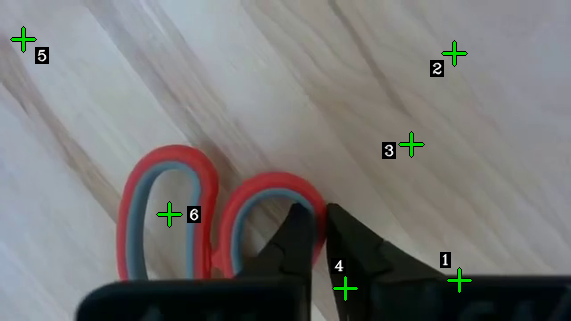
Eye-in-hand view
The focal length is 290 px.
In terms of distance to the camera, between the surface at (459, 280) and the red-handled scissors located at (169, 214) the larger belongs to the red-handled scissors located at (169, 214).
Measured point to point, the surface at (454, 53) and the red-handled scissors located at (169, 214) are 4 in apart.
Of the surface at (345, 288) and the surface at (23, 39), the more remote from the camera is the surface at (23, 39).
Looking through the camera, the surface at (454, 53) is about 3 in away.
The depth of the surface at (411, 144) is 4 in.
